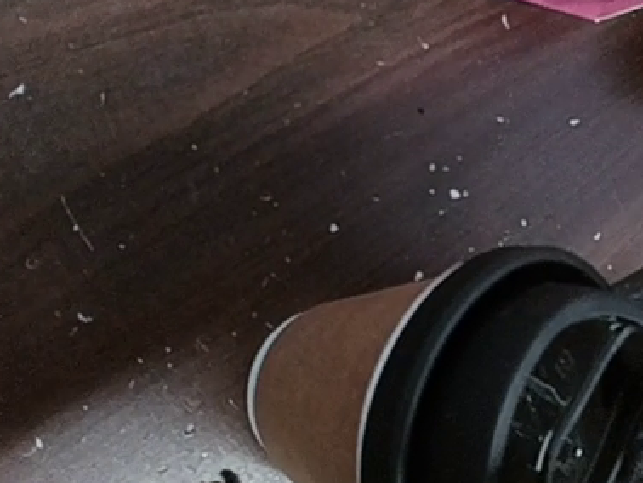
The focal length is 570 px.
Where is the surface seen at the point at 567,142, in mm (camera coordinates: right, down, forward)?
(129, -53, 279)

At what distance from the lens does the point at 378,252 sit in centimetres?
21.4

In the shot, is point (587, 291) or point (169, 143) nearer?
point (587, 291)

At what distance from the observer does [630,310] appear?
0.108m

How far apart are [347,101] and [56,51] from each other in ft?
0.352

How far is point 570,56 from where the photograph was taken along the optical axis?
0.290 m

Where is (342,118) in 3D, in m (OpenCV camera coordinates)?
(0.007, -0.046, 0.211)

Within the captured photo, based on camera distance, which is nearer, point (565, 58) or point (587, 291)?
point (587, 291)

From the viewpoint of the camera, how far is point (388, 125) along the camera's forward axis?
8.71 inches

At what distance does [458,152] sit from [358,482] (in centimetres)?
16.6

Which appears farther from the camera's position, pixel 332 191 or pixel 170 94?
pixel 332 191

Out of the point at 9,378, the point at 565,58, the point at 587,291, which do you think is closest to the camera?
the point at 587,291

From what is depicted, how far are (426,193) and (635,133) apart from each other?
0.186m

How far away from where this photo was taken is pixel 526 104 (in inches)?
10.43

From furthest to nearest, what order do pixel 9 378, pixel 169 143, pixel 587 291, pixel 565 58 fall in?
pixel 565 58, pixel 169 143, pixel 9 378, pixel 587 291

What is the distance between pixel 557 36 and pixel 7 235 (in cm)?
28.2

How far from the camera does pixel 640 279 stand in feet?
0.498

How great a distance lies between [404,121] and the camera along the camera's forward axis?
225mm

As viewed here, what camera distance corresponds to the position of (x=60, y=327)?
0.157 meters

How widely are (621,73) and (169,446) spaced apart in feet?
1.078

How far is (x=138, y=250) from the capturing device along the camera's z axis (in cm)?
17.0

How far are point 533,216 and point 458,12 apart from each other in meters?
0.104

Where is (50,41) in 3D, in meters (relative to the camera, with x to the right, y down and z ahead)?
(-0.087, -0.060, 0.160)
